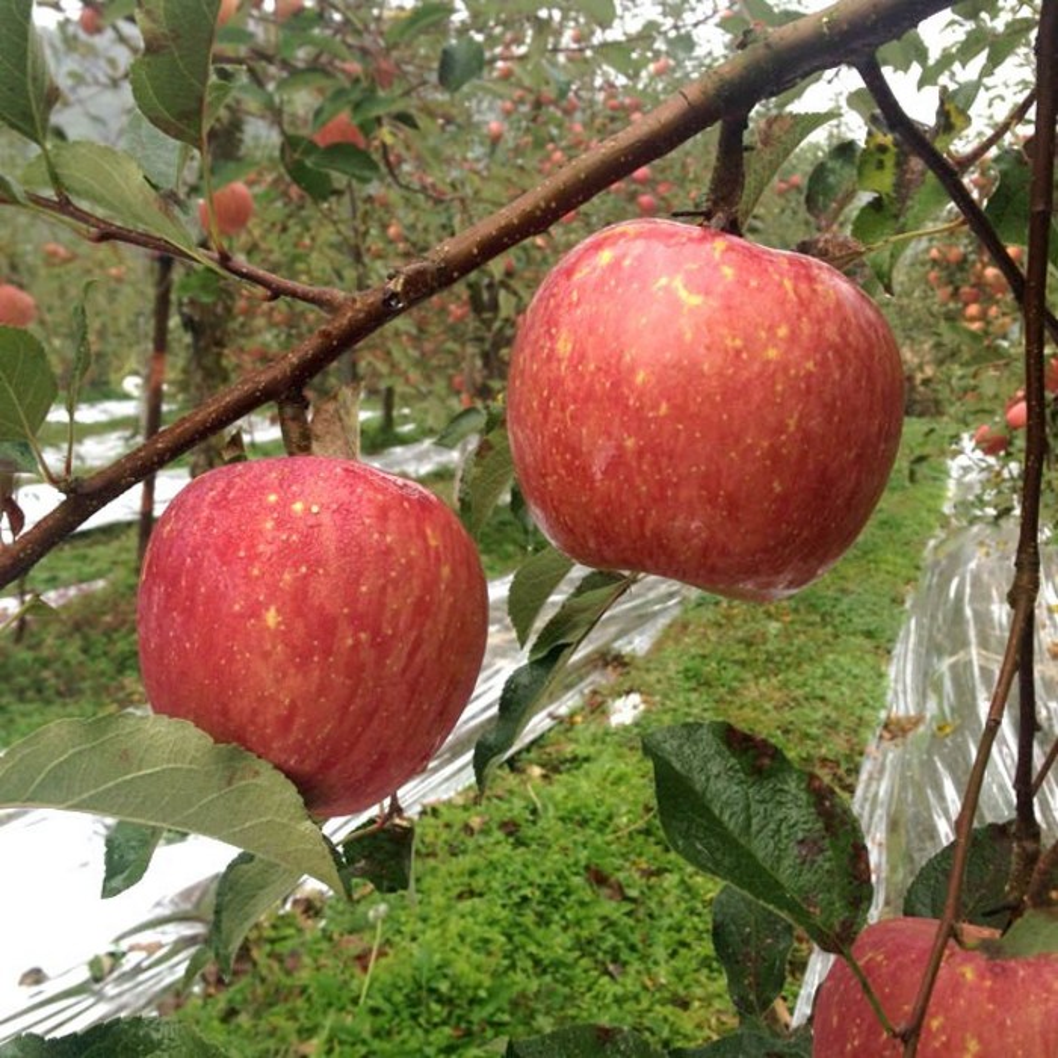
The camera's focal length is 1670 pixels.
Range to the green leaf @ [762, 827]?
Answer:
The green leaf @ [762, 827] sits about 37.6 cm away.
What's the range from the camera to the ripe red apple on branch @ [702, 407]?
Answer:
Looks like 36.7 cm.
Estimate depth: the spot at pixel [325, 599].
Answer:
It's 37.1 cm away.
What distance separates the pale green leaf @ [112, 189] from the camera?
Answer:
Looks like 38.4 cm.
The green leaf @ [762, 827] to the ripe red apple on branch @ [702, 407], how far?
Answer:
I get 9.5 cm.
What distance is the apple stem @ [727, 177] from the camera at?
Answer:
38.1 cm, roughly.
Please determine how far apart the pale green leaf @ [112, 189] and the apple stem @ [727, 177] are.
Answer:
The distance is about 14.1 cm.
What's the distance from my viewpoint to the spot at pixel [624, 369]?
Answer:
Roughly 37.3 cm from the viewpoint.
